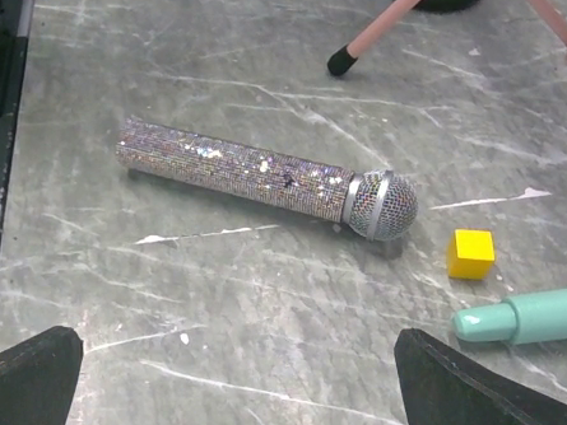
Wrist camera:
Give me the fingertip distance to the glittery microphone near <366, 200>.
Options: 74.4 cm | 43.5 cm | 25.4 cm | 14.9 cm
25.4 cm
